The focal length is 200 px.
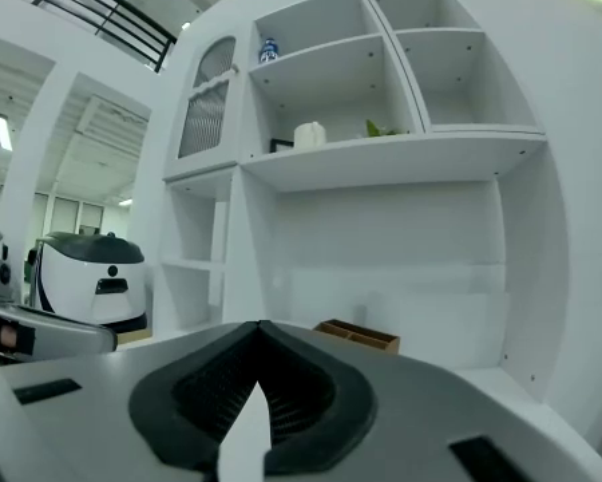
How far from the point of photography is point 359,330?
0.50 meters

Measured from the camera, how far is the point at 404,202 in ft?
1.89

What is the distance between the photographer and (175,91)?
1.15 metres

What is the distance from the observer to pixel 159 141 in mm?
1147

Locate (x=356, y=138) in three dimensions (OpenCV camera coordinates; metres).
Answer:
(0.185, -0.318, 0.598)

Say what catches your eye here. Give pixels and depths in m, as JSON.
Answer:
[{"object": "cup", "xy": [309, 133], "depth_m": 0.438}]

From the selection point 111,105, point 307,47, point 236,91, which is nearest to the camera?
point 236,91

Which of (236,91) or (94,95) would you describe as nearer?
(236,91)

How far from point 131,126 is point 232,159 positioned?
2413 millimetres

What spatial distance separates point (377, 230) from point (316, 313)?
0.32 m

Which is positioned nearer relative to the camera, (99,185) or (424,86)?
(424,86)

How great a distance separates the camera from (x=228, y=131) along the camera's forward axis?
450 millimetres

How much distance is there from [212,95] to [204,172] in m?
0.27

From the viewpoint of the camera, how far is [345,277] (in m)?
0.62

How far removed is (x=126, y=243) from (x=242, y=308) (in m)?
0.77

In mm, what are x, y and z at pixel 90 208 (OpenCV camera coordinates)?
(-5904, -825, 3798)

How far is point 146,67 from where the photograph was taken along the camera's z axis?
1117 mm

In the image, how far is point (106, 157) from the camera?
6.794 feet
